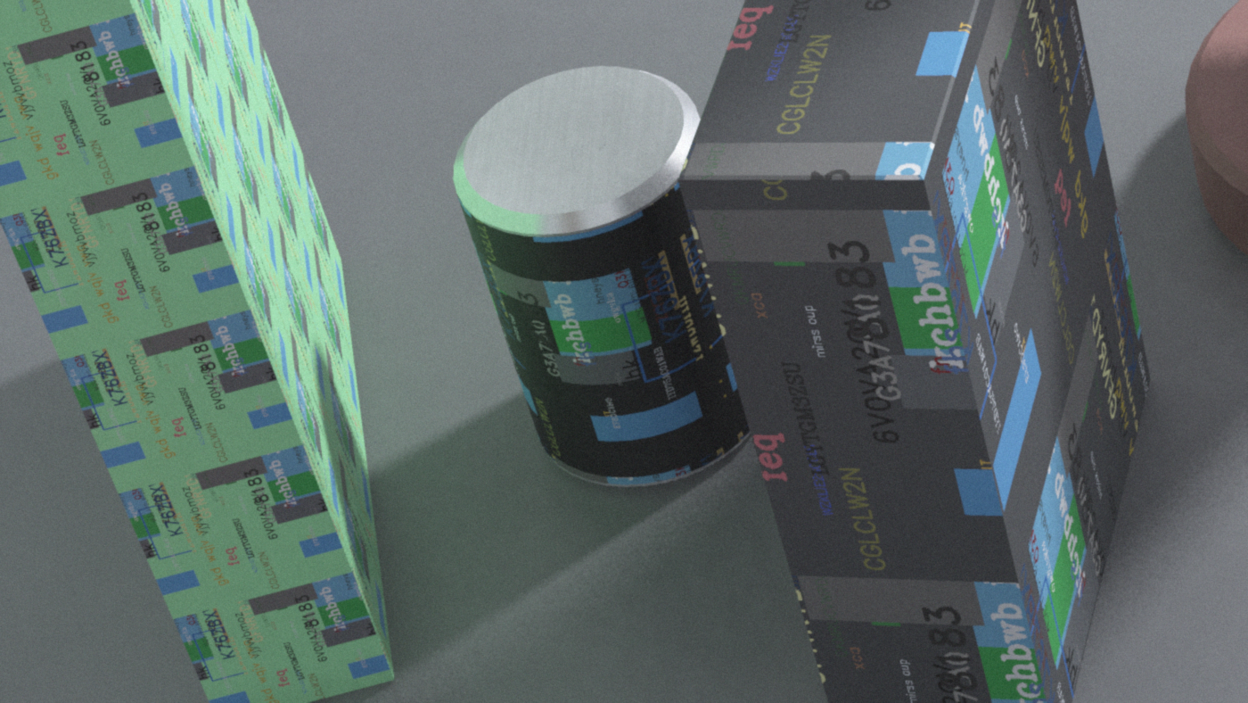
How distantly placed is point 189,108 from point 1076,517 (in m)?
0.27

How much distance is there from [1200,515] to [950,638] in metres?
0.11

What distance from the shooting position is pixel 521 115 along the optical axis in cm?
119.0

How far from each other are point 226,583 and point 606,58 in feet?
1.00

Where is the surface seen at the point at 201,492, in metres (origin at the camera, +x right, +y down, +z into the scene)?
(-0.118, 0.039, 1.130)

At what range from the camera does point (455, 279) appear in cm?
131.6

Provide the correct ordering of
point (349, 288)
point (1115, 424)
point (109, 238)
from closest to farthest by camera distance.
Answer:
point (109, 238) < point (1115, 424) < point (349, 288)

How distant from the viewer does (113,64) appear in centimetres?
103.3

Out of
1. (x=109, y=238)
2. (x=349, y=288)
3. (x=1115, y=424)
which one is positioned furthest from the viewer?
(x=349, y=288)

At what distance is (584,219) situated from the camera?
1.15 metres

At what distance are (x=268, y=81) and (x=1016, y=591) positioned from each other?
330 mm

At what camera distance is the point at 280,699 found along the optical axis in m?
1.19

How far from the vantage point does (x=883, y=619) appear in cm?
108.5

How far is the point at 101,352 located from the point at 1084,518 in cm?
27.6

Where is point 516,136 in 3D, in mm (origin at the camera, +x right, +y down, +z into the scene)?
(-31, -63, 1183)

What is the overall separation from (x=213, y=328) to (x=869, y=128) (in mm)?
206

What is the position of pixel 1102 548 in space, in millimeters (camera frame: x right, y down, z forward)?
(136, 56, 1151)

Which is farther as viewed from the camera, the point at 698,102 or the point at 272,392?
the point at 698,102

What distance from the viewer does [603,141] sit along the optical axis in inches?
46.14

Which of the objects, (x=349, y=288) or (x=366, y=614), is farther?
(x=349, y=288)

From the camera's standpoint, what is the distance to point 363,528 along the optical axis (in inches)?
47.54

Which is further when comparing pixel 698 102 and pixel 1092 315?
pixel 698 102

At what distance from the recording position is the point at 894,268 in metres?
0.99
